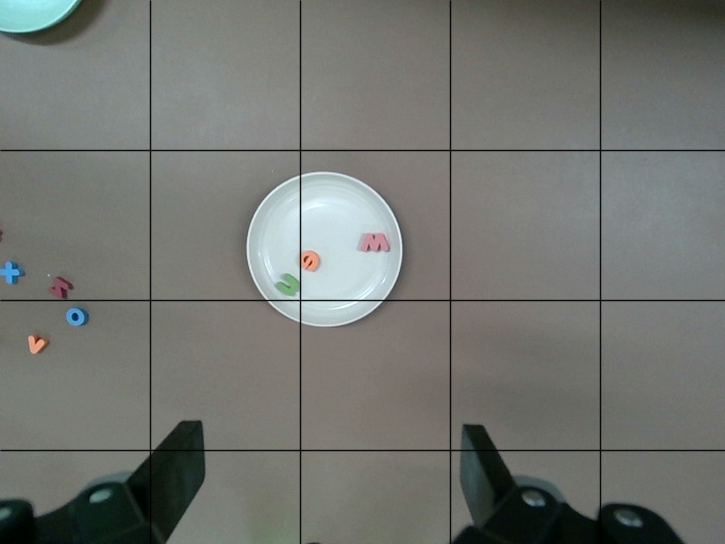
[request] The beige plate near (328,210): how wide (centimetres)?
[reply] 20.1
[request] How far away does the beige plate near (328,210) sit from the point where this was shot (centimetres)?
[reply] 57.0
